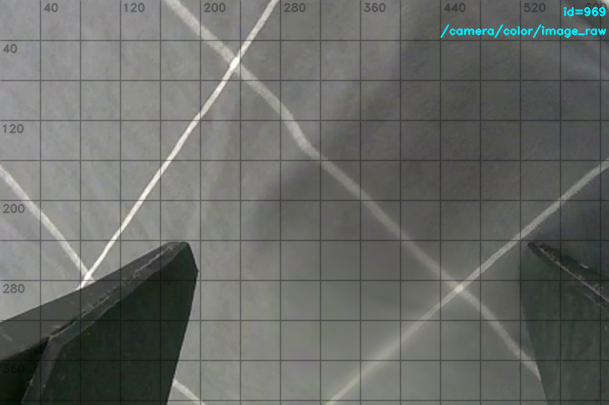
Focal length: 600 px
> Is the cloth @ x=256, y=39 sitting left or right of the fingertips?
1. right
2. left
2
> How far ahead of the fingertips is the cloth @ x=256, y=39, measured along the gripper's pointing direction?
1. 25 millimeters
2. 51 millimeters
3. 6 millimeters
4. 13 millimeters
2
